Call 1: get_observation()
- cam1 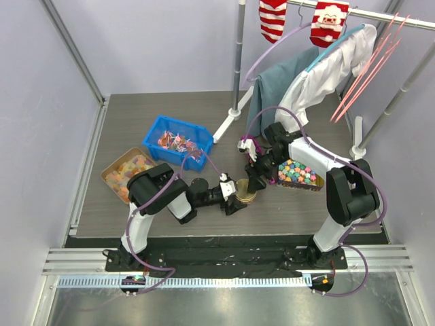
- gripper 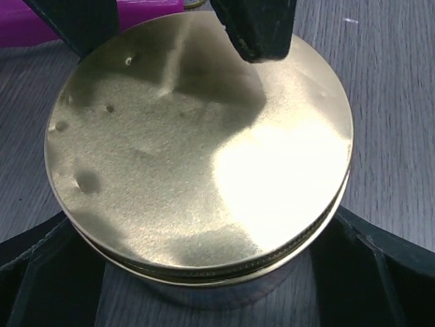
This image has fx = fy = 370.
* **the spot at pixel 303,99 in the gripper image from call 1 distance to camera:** 96 mm.
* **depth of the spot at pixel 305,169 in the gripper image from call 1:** 87 mm.
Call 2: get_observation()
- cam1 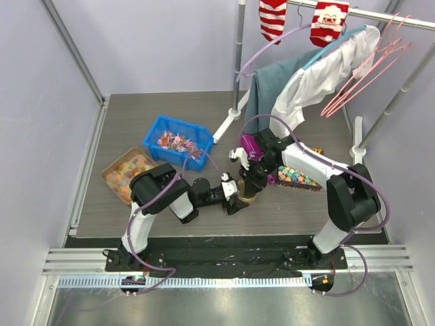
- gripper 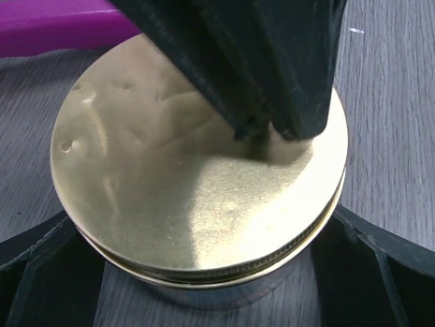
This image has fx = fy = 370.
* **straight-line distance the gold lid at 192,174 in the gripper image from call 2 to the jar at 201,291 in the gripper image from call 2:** 30 mm.
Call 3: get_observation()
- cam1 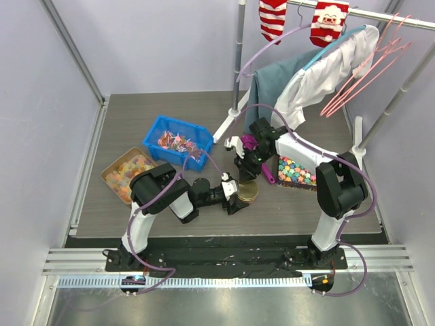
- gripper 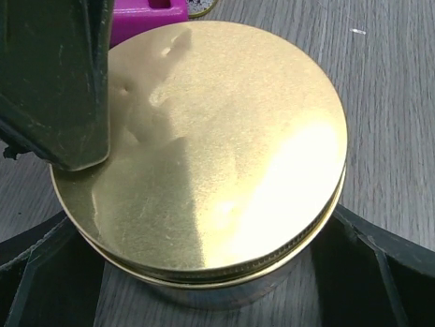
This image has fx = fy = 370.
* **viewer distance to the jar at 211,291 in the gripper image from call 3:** 95 mm.
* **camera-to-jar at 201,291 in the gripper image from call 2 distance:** 94 mm.
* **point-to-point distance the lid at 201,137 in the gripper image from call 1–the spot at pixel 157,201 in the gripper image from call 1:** 20 mm.
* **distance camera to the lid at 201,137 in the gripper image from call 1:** 92 mm.
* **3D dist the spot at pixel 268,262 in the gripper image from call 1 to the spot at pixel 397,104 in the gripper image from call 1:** 130 mm.
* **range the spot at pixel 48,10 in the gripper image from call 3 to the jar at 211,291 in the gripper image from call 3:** 74 mm.
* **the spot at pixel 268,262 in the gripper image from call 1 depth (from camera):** 86 mm.
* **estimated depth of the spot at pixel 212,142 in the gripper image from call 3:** 93 mm.
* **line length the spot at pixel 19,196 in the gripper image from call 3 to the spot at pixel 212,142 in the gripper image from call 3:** 121 mm.
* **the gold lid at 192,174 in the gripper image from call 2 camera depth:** 92 mm.
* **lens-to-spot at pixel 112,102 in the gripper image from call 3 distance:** 102 mm.
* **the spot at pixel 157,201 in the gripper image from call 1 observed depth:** 86 mm.
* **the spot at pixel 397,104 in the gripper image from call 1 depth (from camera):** 177 mm.
